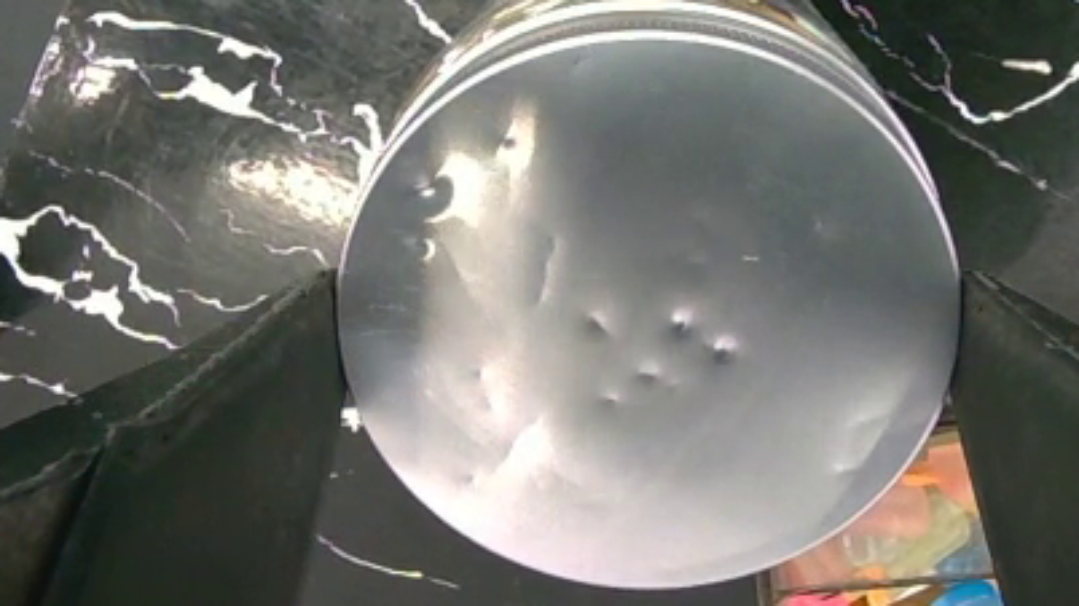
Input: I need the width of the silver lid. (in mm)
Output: 81 millimetres
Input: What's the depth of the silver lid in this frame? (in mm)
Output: 136 millimetres
